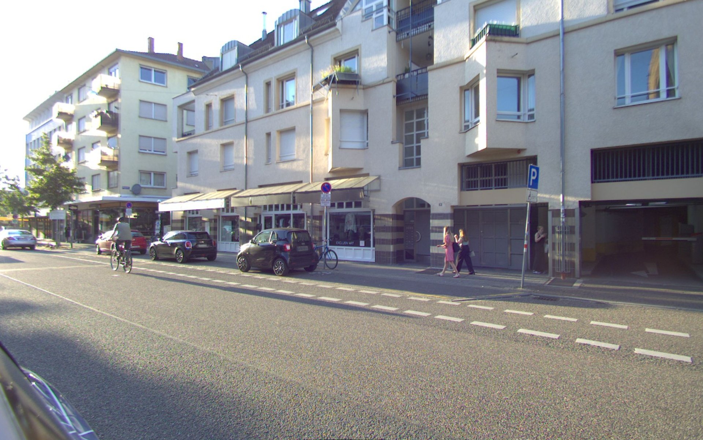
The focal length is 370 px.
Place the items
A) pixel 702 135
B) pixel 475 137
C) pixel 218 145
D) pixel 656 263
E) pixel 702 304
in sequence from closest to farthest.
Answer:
pixel 702 304
pixel 702 135
pixel 475 137
pixel 656 263
pixel 218 145

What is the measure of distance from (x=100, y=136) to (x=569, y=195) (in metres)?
38.6

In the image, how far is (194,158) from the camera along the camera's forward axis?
974 inches

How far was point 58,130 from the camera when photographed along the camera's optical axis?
42508mm

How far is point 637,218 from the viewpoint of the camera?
21.2 metres

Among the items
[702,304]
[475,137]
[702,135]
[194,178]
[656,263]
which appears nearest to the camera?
[702,304]

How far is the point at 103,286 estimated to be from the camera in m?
9.33

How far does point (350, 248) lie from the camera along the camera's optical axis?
16402 mm

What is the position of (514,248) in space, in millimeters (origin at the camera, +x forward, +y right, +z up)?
(13348, 6158, -1035)

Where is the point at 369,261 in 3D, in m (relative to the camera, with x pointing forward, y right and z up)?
(15.76, 1.04, -1.78)

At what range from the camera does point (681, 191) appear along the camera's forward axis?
31.8 feet

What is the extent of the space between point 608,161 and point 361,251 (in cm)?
949

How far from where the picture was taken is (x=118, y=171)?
104ft

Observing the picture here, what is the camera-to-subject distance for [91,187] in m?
35.8

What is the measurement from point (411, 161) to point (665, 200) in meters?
9.14

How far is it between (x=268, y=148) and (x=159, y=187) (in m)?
18.8

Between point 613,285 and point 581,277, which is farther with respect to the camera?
point 581,277

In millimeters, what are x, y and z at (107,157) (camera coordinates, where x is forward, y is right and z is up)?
(31365, -20526, 5084)

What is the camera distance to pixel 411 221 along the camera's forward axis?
54.3ft

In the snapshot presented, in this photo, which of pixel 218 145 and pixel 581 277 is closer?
pixel 581 277

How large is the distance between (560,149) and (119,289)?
1287cm

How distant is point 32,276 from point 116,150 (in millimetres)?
25490

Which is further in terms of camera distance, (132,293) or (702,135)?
(702,135)
